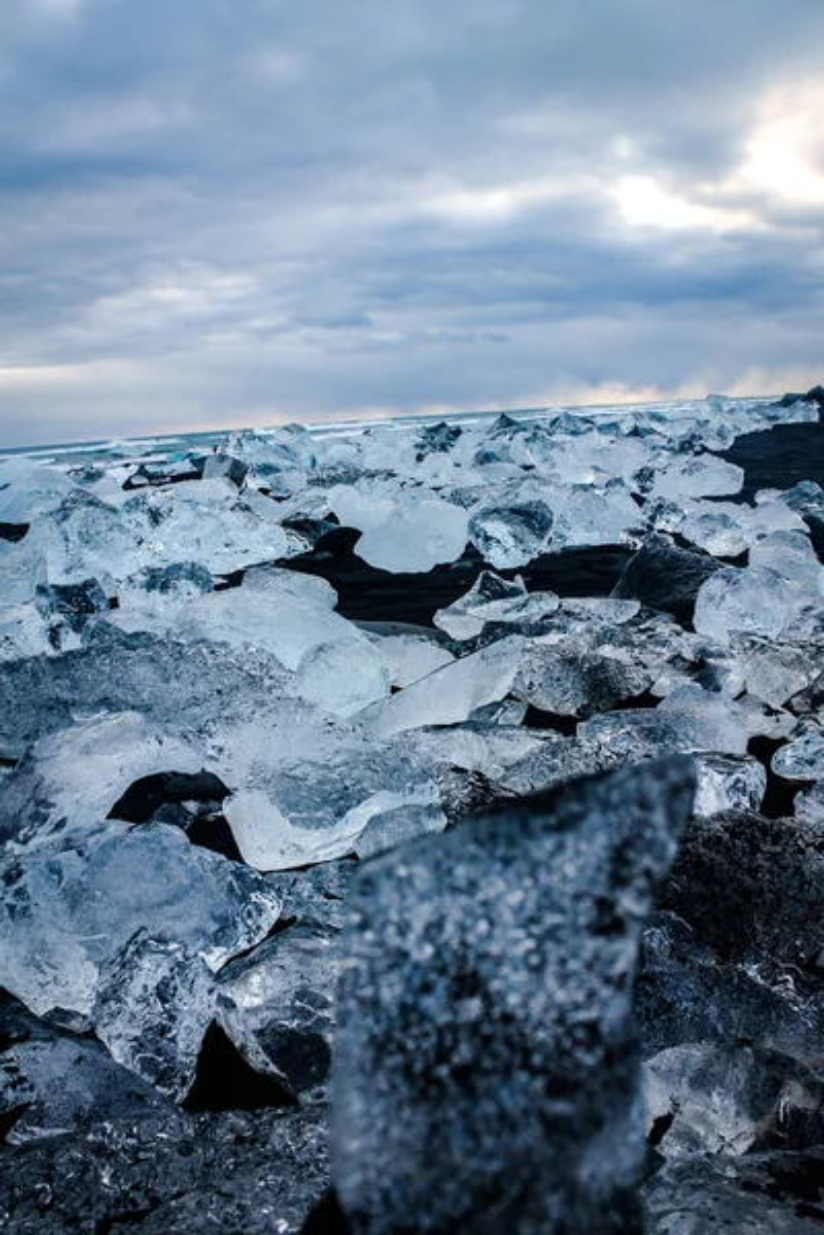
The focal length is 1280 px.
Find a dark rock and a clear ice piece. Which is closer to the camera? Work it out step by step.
Dark rock: pixel (501, 1015), depth ~ 73.5 cm
Clear ice piece: pixel (285, 1005), depth ~ 144.4 cm
Comparison: 73.5 < 144.4
Answer: dark rock
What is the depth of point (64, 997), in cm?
155.9
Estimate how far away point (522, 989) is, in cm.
73.9
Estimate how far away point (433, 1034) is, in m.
0.73
